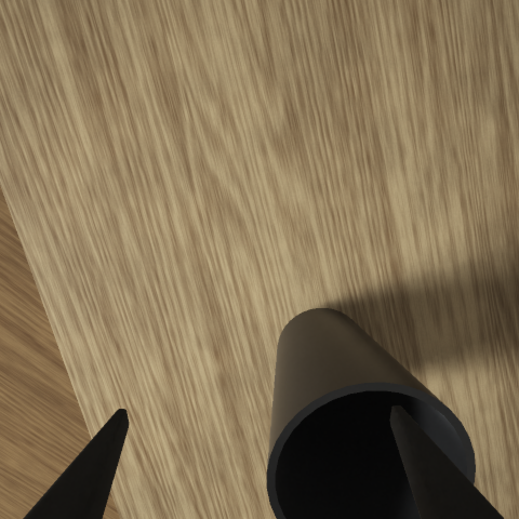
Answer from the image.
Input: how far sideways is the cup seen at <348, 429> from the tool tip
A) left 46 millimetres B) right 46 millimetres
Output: B
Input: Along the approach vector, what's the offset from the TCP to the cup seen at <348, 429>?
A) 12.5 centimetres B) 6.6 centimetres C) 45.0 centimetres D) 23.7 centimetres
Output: B
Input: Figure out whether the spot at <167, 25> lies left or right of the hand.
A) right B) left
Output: B
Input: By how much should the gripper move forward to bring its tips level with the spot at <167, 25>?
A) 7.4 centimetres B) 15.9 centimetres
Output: B
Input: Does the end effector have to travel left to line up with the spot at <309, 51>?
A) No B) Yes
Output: A
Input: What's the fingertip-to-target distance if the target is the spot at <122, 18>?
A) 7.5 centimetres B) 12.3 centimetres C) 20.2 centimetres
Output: C
